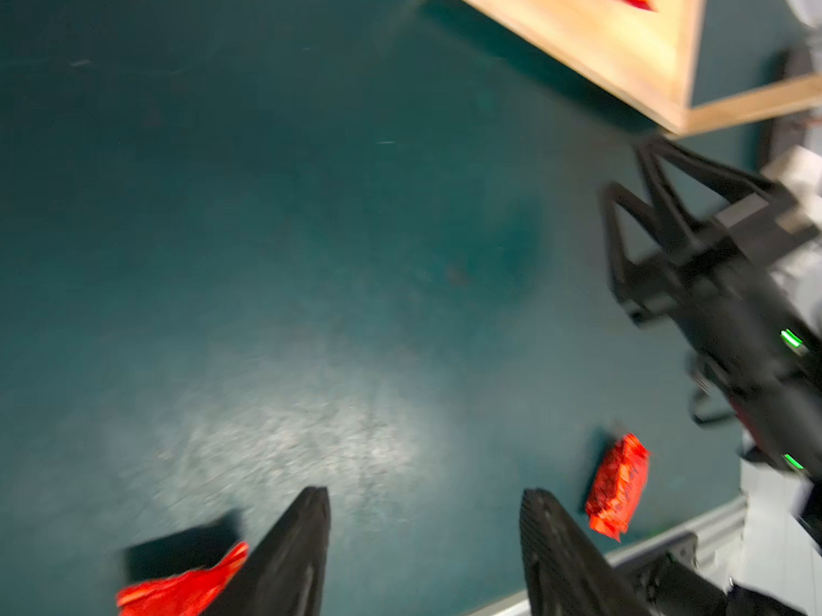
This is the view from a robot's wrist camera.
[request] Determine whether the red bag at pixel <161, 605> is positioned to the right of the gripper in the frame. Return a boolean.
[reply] false
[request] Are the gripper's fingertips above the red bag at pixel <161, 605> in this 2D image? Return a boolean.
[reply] true
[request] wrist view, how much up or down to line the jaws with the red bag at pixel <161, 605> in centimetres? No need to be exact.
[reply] down: 11
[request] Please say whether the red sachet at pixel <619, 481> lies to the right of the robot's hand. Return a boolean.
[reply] true
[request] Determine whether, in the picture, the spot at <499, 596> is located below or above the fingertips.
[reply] below
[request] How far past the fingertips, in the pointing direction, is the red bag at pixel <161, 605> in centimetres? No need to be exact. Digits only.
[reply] 3
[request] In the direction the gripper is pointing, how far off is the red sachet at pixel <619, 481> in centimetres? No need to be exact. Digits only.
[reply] 18
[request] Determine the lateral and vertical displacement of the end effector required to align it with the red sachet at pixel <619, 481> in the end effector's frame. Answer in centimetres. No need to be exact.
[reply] right: 19 / down: 22
